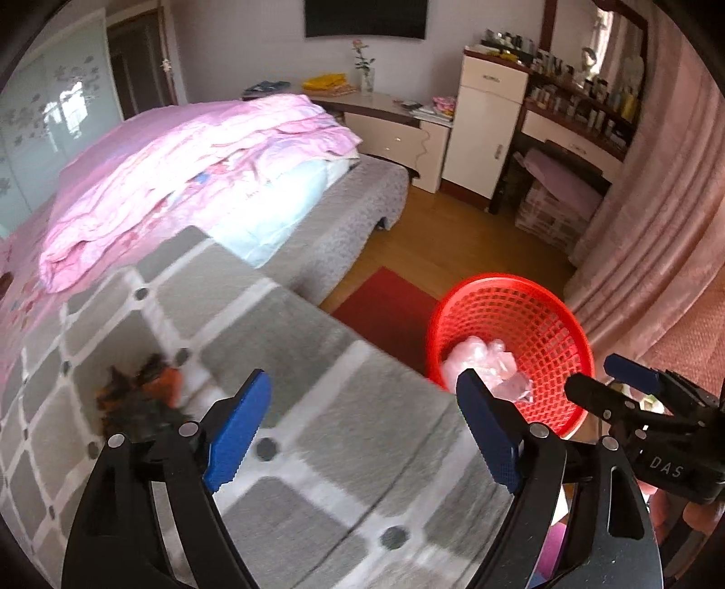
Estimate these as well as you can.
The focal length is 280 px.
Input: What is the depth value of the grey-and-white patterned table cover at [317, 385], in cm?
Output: 18.2 cm
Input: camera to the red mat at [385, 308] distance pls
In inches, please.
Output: 19.6 in
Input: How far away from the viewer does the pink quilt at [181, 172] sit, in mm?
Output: 558 mm
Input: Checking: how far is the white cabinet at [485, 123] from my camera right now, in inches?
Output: 37.7 in
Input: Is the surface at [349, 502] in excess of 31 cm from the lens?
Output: no
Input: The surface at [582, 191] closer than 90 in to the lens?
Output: yes
